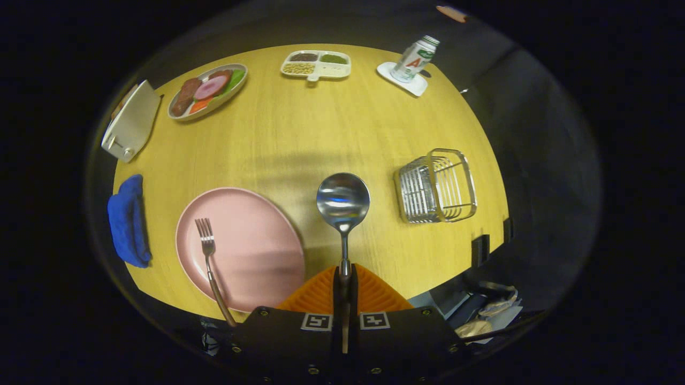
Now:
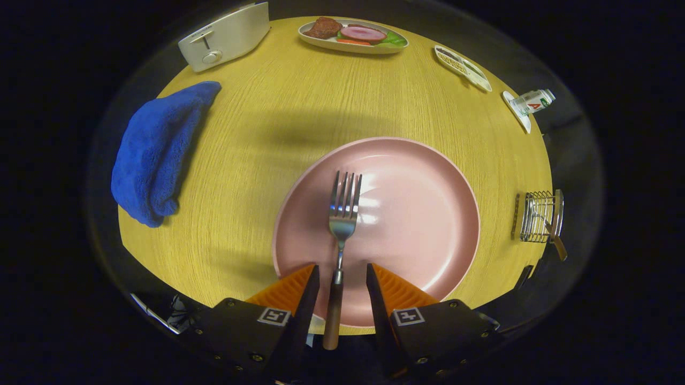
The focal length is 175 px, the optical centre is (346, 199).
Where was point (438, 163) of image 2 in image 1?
[247, 192]
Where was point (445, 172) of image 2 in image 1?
[255, 196]
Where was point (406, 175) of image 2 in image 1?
[233, 207]
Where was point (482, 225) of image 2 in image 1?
hidden
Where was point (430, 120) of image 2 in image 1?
[256, 151]
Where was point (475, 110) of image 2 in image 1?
[317, 111]
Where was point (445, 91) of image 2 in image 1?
[280, 110]
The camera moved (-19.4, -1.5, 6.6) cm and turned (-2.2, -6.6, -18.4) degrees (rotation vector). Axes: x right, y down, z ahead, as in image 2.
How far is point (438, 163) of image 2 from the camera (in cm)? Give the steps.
In image 1: (247, 192)
Lens distortion: too large to triangulate
Estimated depth ~ 16.0 cm
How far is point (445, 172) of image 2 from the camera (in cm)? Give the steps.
In image 1: (255, 196)
Lens distortion: too large to triangulate
Estimated depth ~ 16.3 cm
